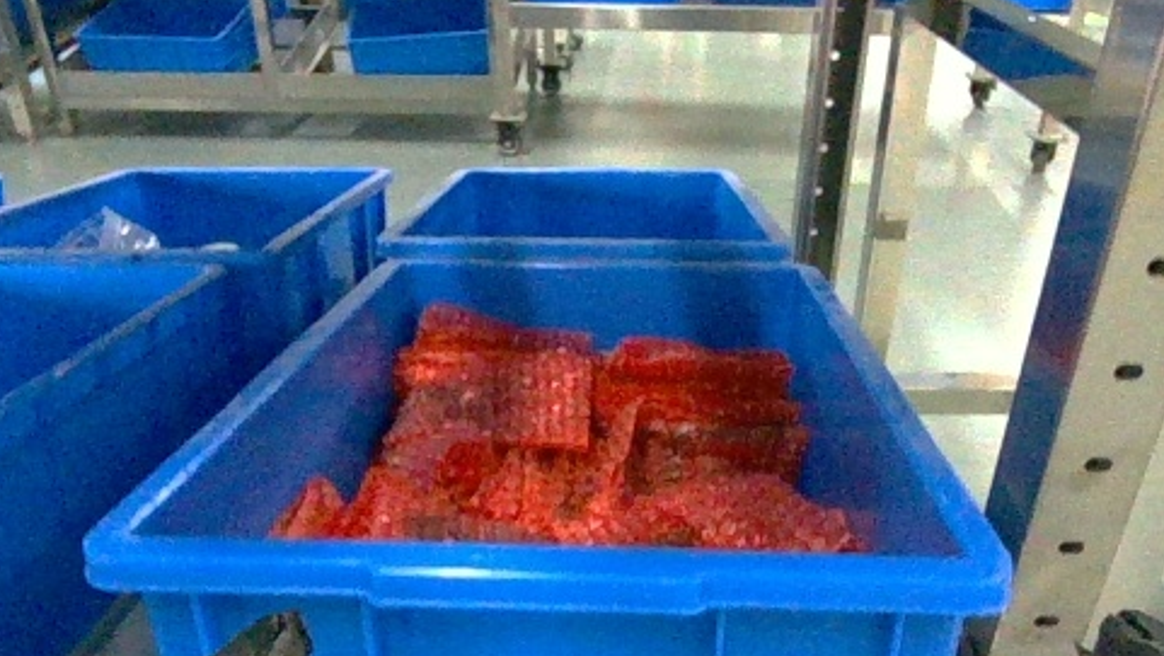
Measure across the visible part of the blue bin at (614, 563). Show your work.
Actual size ≈ 33.4 cm
Endpoints: (88, 559), (1007, 566)
Size in the image = √((1007 - 88)² + (566 - 559)²) = 919 px
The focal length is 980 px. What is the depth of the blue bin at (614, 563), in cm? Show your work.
Depth = focal length · actual size / size in the image = 980 · 33.4 / 919 = 35.6 cm
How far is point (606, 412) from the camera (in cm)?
68.1
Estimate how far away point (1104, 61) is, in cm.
38.7
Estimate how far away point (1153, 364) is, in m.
0.42
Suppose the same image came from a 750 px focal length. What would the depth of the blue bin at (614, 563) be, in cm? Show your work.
Depth = focal length · actual size / size in the image = 750 · 33.4 / 919 = 27.3 cm
